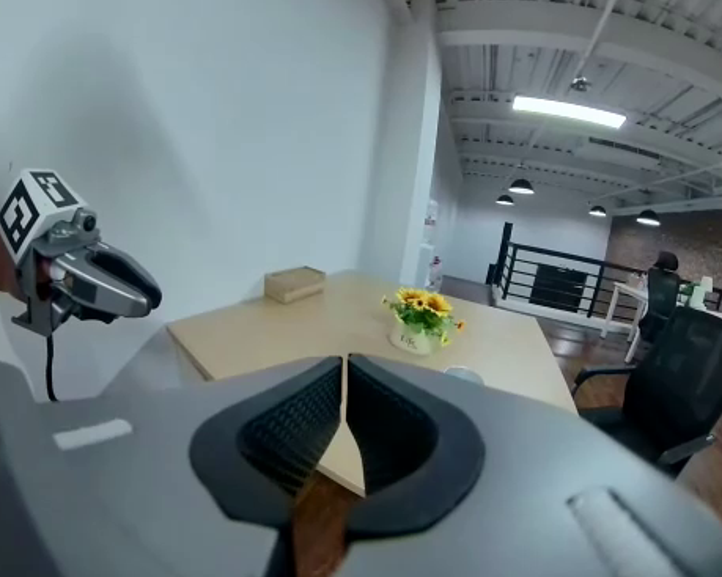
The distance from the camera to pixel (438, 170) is 3087mm.
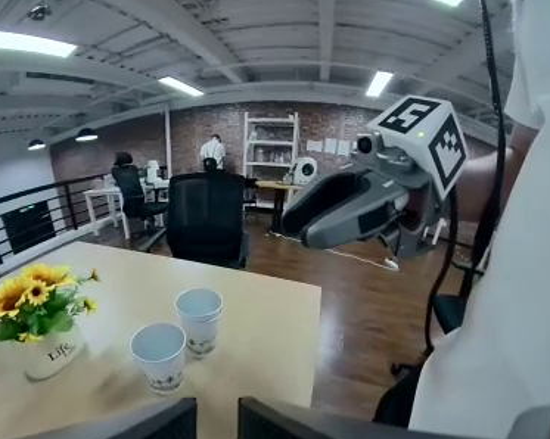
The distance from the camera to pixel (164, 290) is 469mm.
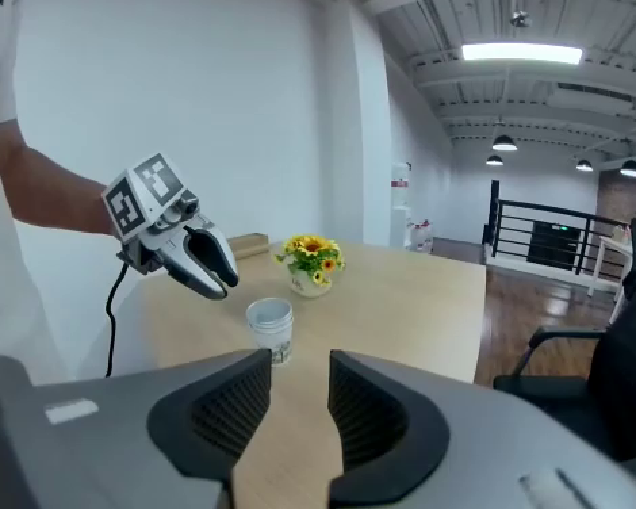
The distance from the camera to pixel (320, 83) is 1178mm.
